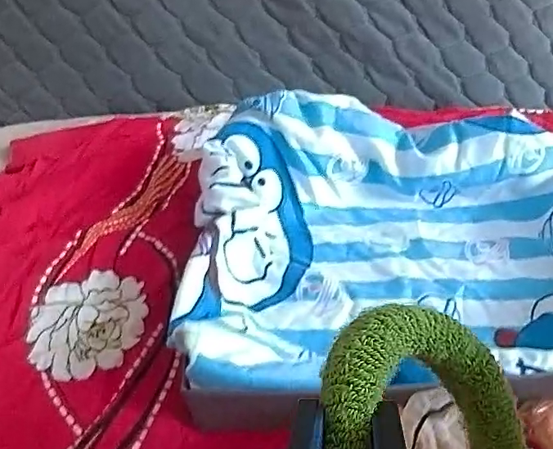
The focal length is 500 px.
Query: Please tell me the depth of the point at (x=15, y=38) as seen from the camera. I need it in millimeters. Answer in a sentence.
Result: From the lens, the point at (x=15, y=38) is about 578 mm away.
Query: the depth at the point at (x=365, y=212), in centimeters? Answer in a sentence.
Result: Seen from the camera, the point at (x=365, y=212) lies at a depth of 41.7 cm.
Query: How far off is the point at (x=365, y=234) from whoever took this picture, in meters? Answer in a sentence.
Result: The point at (x=365, y=234) lies at roughly 0.397 m from the camera.
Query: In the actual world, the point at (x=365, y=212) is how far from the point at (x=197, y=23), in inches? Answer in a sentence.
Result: The real-world distance between the point at (x=365, y=212) and the point at (x=197, y=23) is approximately 13.7 in.
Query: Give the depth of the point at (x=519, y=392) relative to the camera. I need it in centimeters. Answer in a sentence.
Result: In this image, the depth of the point at (x=519, y=392) is roughly 24.1 cm.
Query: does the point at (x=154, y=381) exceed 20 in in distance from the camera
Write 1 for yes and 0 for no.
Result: 0
